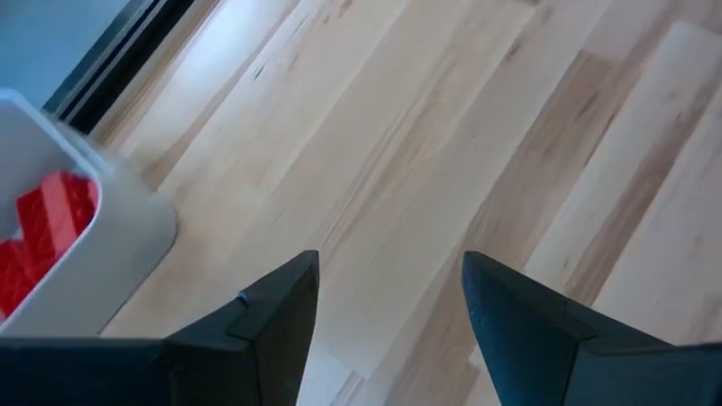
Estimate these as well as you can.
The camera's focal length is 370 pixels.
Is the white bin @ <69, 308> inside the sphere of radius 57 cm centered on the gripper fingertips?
Yes.
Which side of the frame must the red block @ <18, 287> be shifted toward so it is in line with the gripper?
right
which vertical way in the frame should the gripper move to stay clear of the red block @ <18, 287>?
up
